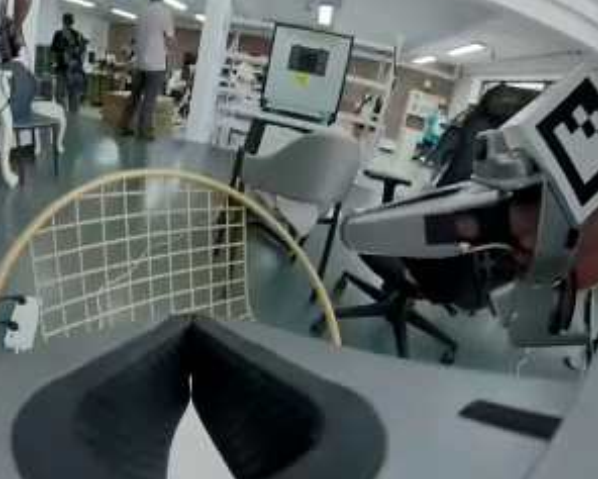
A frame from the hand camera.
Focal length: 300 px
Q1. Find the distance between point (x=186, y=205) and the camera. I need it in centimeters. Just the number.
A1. 200.4

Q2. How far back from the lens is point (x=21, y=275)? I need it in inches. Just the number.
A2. 37.0

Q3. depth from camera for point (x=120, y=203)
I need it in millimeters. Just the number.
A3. 1706

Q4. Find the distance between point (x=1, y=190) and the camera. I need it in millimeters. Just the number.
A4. 1260

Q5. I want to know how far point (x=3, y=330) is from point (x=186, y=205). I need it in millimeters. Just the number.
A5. 1430

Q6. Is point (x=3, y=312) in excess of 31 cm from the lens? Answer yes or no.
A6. yes

